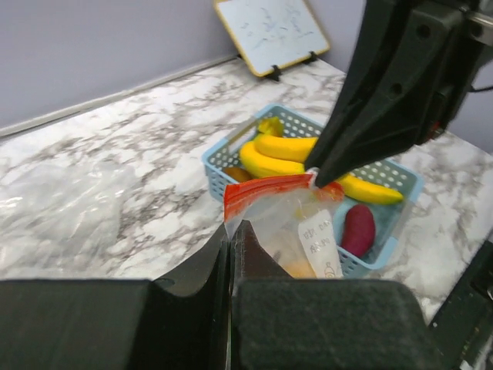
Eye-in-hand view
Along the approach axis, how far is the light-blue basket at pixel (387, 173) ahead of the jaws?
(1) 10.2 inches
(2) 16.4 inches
(1) 10.2 inches
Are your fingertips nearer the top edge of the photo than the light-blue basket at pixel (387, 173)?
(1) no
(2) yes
(1) no
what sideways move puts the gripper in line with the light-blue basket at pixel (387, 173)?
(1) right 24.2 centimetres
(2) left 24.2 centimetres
(1) right 24.2 centimetres
